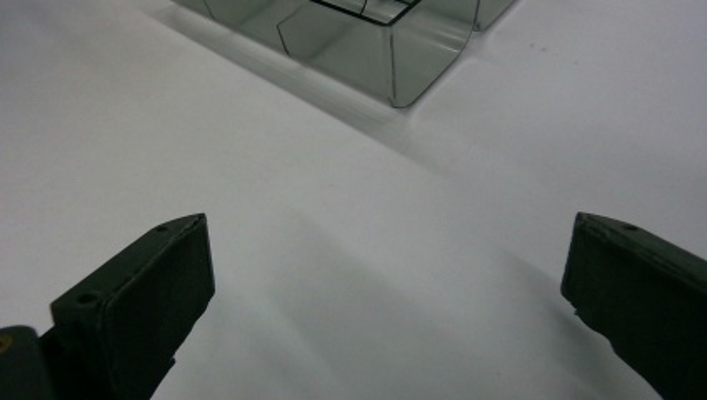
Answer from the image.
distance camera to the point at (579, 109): 0.138 m
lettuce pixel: lettuce not found
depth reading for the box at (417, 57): 0.137 m
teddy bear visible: no
